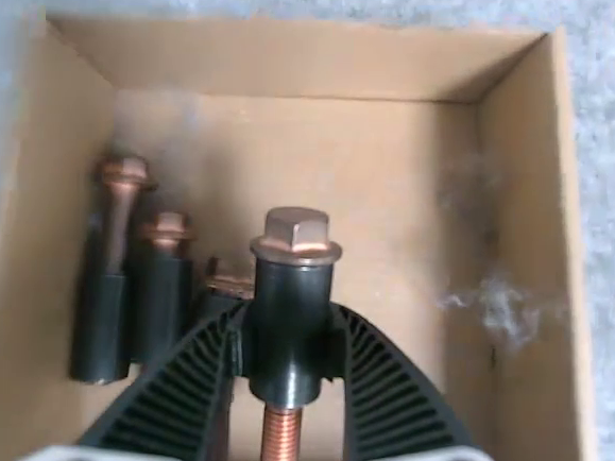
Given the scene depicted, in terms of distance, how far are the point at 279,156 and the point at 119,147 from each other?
0.060 meters

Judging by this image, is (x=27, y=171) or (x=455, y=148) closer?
(x=27, y=171)

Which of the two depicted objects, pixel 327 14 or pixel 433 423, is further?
pixel 327 14

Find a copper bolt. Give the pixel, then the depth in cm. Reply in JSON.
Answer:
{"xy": [292, 300], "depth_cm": 11.1}

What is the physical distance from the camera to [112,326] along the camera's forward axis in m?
0.151

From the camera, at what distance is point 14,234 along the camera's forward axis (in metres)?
0.130

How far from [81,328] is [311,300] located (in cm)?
8.4

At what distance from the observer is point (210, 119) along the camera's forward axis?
7.25 inches

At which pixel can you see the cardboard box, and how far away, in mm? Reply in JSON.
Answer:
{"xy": [513, 182], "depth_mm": 168}

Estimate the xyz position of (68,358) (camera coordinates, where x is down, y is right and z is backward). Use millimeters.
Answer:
(41, -76, -155)

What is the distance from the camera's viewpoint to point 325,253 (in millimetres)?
113

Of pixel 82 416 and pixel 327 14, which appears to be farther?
pixel 327 14

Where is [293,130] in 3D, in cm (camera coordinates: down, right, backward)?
(-3.9, -0.5, -18.4)

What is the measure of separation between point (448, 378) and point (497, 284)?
1.52 inches

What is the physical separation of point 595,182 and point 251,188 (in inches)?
5.28

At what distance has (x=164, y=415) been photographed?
87 mm

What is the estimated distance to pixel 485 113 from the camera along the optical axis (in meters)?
0.183

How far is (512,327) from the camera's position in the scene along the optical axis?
16.7 cm

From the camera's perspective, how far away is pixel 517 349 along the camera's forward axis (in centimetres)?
16.3
